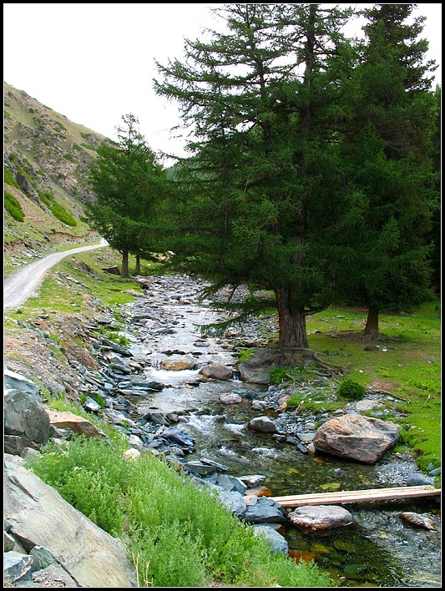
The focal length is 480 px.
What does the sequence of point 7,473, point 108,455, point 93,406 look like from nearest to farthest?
point 7,473 → point 108,455 → point 93,406

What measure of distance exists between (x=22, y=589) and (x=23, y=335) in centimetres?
1158

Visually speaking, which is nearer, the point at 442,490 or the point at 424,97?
the point at 442,490

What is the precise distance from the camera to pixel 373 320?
75.2ft

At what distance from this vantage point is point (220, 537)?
19.3ft

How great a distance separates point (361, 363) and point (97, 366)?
33.5 feet

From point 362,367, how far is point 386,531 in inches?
400

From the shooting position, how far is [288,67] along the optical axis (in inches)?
721

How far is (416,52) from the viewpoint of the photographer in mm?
25844

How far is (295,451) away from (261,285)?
9610 mm

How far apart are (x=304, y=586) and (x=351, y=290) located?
17.8m

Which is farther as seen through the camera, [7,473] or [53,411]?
[53,411]

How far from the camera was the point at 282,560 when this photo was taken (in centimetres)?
621

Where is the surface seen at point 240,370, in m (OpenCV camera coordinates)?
(0.72, 3.07, 19.55)

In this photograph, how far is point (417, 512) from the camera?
9.16 meters

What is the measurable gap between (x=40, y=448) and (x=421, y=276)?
20.6m

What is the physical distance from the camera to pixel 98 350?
65.1 ft

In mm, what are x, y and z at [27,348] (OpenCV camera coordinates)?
(-5519, 1504, 13484)

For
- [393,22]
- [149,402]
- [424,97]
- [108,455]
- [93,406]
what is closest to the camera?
[108,455]

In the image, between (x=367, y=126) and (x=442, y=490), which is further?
(x=367, y=126)

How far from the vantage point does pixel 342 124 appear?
19594mm

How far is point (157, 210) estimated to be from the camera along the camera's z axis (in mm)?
20547

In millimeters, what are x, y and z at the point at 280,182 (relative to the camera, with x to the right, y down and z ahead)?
(2202, -4262, 17906)
